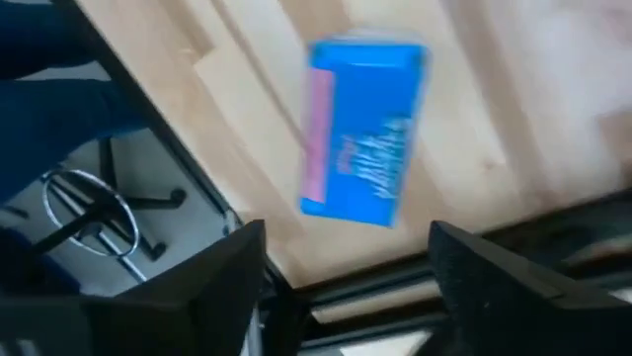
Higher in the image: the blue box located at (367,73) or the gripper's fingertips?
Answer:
The blue box located at (367,73)
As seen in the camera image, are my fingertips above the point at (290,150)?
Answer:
No
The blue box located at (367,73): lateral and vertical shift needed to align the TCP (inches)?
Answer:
Right 0.3 inches, up 2.0 inches
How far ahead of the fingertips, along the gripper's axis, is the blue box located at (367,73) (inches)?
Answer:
0.9 inches
